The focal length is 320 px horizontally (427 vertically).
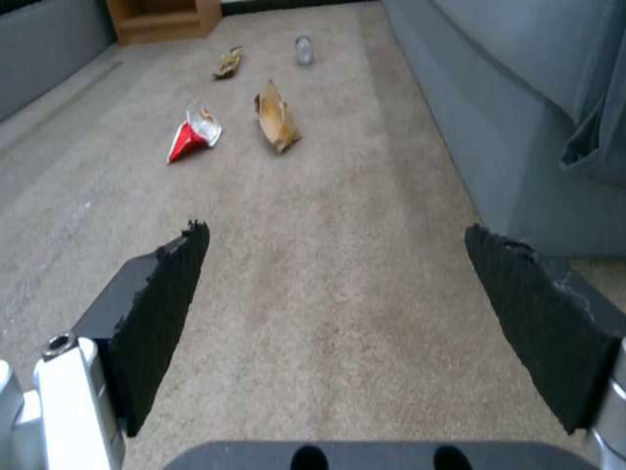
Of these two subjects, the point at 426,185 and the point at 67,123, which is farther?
the point at 67,123

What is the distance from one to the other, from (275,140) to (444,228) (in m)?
0.366

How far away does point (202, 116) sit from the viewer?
0.773 m

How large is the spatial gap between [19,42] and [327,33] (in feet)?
3.437

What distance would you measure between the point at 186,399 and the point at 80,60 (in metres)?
1.366

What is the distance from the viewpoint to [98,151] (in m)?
0.785

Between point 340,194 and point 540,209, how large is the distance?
30.5cm

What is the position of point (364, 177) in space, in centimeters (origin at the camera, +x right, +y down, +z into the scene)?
(9.6, -8.6, 62.1)

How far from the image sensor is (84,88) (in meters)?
1.111

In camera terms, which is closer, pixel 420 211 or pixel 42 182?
pixel 420 211

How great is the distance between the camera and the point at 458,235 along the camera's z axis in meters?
0.498

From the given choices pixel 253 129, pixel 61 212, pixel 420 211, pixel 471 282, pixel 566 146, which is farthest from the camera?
pixel 253 129

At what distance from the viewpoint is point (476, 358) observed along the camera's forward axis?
0.368 m

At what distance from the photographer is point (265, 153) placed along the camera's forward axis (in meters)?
0.713

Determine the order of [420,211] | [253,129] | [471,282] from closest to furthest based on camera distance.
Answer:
[471,282] → [420,211] → [253,129]

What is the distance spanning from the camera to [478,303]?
41.6cm

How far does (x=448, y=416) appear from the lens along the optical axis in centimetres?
33.1

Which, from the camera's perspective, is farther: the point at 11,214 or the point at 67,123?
the point at 67,123

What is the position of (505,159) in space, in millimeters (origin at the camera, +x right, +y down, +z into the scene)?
(256, -78, 428)

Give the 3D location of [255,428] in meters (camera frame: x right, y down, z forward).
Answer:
(-0.063, 0.152, 0.337)

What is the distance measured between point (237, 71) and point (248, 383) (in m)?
0.931

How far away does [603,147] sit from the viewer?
291 millimetres

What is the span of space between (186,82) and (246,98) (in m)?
0.272
